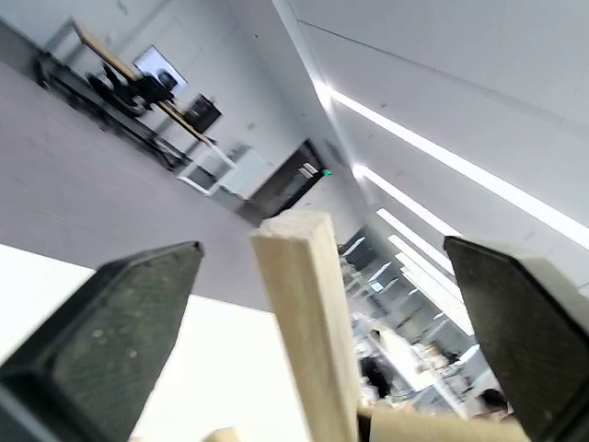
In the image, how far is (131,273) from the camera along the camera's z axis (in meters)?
0.057

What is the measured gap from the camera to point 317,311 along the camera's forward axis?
0.094 metres

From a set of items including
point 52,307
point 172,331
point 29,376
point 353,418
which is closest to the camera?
point 29,376

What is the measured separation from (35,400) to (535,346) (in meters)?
0.086

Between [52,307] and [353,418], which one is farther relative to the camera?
[52,307]

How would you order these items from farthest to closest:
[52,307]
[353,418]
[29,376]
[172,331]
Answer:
[52,307]
[353,418]
[172,331]
[29,376]

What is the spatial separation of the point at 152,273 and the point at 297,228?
3.8 centimetres

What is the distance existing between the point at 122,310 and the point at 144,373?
0.051 ft

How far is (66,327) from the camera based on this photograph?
44mm

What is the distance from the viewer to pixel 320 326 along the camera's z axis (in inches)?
3.85

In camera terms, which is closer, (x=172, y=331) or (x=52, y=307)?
(x=172, y=331)

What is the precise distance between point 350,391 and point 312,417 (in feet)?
0.078

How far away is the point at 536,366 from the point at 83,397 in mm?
82

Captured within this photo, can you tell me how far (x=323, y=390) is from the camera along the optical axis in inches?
4.48

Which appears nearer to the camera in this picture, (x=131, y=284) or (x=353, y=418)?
(x=131, y=284)

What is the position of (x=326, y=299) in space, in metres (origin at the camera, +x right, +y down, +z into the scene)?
(0.007, 0.022, 0.095)

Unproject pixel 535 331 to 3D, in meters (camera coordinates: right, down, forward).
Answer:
(0.046, 0.019, 0.056)

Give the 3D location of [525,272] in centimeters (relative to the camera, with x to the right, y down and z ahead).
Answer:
(4.8, 0.8, 6.0)

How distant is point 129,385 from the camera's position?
54mm

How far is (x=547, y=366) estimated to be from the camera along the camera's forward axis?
0.052m

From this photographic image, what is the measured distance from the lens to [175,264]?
0.074m

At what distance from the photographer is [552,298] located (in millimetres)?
53
